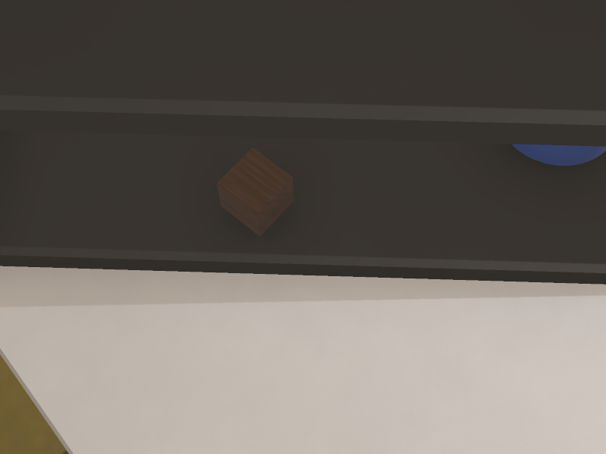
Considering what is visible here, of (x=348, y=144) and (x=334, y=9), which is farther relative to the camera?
(x=348, y=144)

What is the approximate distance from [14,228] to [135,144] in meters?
0.083

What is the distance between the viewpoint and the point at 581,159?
0.495 metres

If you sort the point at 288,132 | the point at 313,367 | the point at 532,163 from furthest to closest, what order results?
1. the point at 532,163
2. the point at 313,367
3. the point at 288,132

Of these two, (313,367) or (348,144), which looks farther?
(348,144)

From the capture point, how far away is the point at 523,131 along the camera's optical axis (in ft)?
1.154

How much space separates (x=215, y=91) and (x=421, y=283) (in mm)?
192

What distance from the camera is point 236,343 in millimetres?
480

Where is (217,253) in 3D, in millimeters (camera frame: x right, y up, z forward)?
(-46, -15, 485)

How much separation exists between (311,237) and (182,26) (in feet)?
0.524

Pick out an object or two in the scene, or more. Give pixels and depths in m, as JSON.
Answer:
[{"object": "block", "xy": [256, 191], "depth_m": 0.469}]

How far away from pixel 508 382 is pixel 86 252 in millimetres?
237

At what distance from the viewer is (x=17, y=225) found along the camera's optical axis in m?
0.494

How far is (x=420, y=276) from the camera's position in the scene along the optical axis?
0.492m

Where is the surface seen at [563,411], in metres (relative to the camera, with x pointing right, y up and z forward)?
(0.135, -0.096, 0.463)

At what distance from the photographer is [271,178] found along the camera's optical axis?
1.549ft

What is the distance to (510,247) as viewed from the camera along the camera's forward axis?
48.6 cm

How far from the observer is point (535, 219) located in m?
0.493
